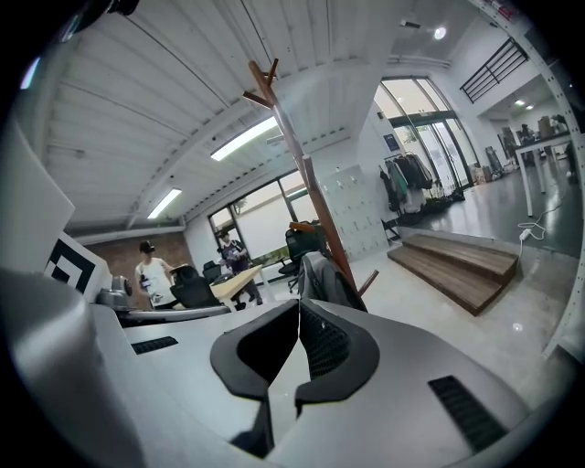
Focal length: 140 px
- depth to pixel <331, 196>: 2.66 m
- pixel <407, 164> depth: 2.31 m
- 3D dist pixel <331, 196> to pixel <391, 225>: 1.60 m
